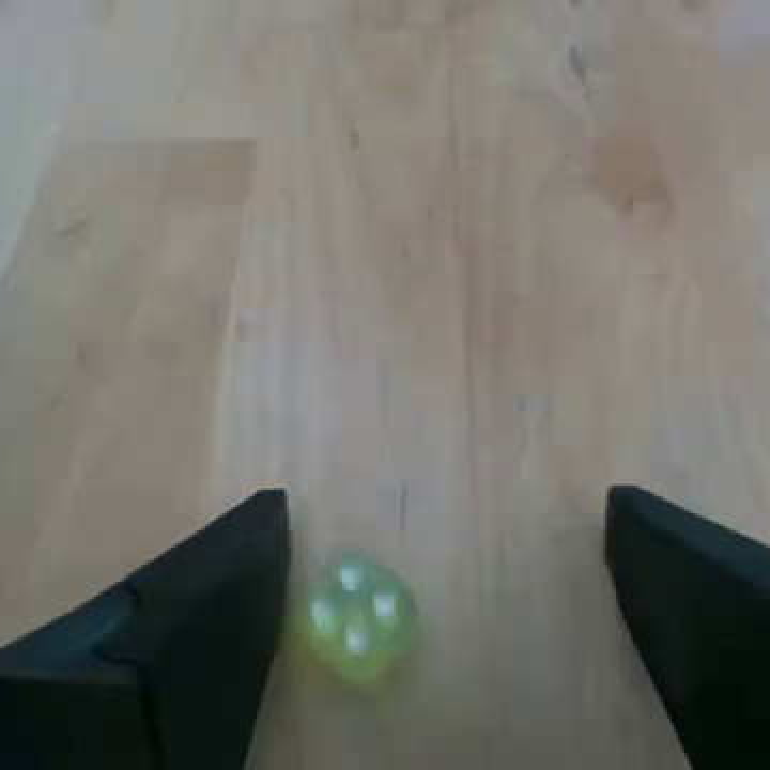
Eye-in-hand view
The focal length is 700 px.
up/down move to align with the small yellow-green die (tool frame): 4 millimeters down
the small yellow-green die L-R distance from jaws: 13 millimeters to the left
